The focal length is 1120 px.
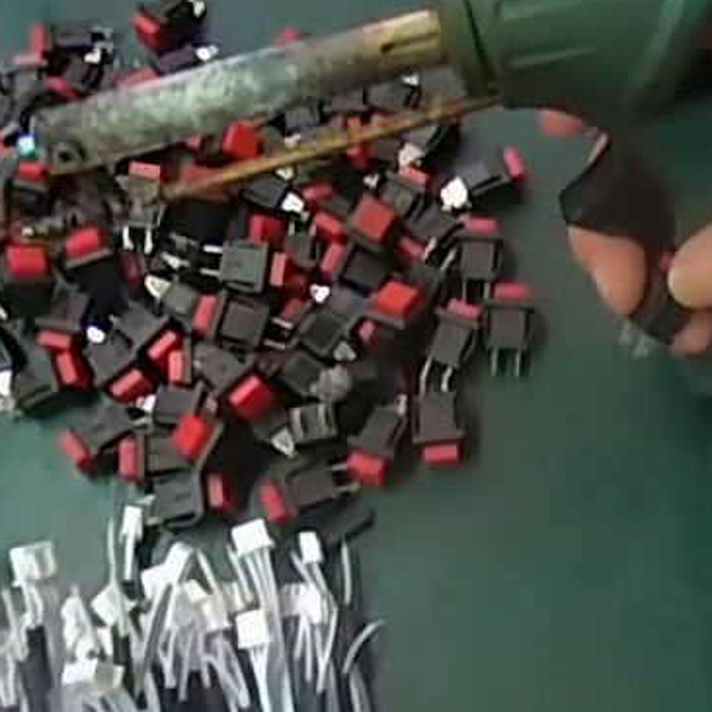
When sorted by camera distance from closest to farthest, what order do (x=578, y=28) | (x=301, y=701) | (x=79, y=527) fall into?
(x=578, y=28), (x=301, y=701), (x=79, y=527)

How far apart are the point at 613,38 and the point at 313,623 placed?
0.159 meters

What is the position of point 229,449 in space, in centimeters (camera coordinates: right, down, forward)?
(-3.4, 2.5, 31.4)

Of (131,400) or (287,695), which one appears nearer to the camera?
(287,695)

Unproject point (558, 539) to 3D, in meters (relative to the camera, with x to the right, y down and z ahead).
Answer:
(0.055, 0.049, 0.298)

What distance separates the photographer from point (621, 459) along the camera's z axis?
30.1 cm

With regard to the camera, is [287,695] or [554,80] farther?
[287,695]

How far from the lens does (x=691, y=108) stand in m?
0.227

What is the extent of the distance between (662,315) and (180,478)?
13.7 centimetres

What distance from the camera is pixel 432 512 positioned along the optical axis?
0.308 meters

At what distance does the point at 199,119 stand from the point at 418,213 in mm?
117

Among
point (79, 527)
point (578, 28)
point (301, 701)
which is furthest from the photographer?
point (79, 527)

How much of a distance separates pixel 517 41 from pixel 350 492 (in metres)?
0.142

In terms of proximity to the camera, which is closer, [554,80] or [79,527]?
[554,80]

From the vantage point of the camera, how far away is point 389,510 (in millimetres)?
310

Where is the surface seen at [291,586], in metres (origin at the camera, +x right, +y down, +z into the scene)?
(-0.016, 0.060, 0.300)

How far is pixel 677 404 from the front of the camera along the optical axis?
30.4 centimetres

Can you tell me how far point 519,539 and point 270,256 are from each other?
10.4cm

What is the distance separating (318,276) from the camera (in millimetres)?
332

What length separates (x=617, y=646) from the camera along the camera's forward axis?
289 millimetres

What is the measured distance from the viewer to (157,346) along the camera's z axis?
0.328 metres

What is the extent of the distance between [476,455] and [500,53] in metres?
0.130

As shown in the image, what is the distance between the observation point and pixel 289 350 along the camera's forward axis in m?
0.319
